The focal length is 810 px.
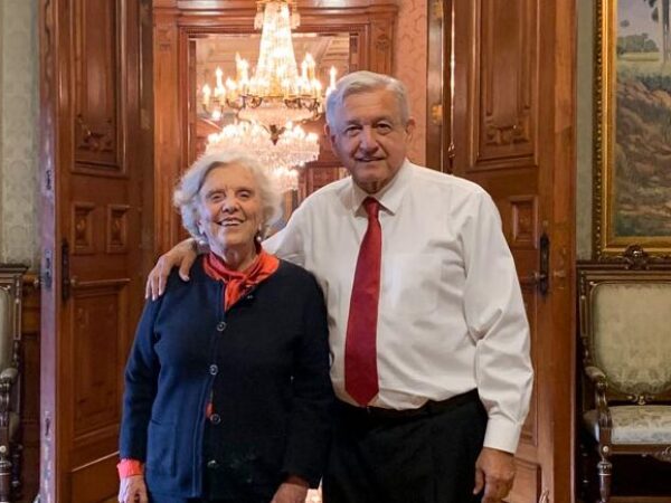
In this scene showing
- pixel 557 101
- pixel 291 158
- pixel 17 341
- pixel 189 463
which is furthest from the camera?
pixel 291 158

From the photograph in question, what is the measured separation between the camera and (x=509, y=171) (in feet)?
10.7

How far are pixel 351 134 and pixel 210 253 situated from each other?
0.41 metres

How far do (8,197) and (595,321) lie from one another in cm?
281

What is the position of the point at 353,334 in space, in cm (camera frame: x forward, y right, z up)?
(177, 4, -18)

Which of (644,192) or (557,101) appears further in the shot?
(644,192)

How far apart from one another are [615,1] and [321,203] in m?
2.54

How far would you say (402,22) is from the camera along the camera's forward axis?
7.18 m

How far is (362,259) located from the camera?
1.80 metres

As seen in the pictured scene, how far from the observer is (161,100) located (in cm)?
738

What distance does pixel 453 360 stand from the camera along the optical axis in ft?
5.81

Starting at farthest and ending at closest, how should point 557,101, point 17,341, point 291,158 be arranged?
1. point 291,158
2. point 17,341
3. point 557,101

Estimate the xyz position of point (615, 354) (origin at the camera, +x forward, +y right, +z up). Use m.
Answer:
(3.67, 1.27, -0.47)

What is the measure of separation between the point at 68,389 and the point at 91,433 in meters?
0.29

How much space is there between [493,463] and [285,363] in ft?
1.61

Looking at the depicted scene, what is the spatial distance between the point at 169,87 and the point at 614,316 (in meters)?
4.94

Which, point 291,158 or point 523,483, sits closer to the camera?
point 523,483

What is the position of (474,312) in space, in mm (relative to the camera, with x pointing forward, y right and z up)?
(1781, 307, -134)

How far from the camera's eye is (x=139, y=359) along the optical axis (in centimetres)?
177

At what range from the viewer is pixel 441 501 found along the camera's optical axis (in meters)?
1.74

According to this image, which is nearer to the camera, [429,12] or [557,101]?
[557,101]

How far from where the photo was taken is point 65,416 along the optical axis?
3103 mm

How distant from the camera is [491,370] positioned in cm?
174
